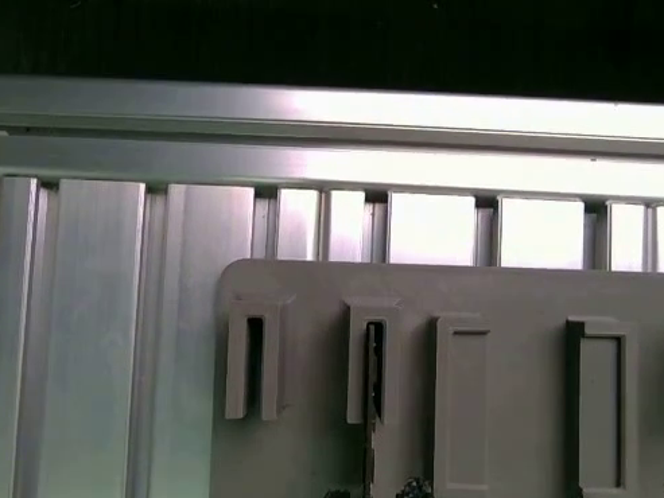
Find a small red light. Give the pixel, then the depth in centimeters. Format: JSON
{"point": null, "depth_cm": null}

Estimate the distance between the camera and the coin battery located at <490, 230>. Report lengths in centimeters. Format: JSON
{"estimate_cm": null}

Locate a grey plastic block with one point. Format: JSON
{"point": [511, 481]}

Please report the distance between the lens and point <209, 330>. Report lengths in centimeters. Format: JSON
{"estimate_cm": 18.5}

